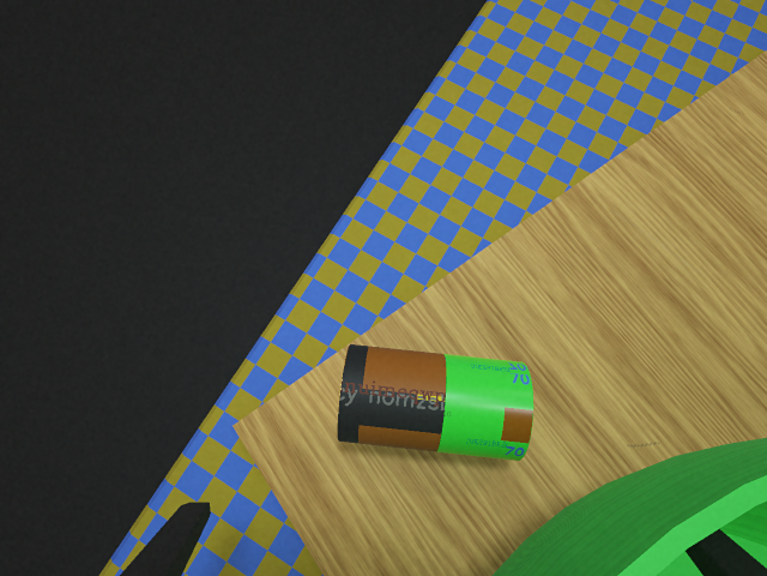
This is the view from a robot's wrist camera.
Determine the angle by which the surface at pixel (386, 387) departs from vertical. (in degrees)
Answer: 84 deg
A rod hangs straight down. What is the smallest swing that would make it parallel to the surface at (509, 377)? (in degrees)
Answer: 55 deg
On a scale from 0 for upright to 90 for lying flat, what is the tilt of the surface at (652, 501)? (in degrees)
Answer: 2 deg
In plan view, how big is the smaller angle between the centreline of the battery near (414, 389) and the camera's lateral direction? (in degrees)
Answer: 6 deg
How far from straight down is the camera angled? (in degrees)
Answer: 16 deg
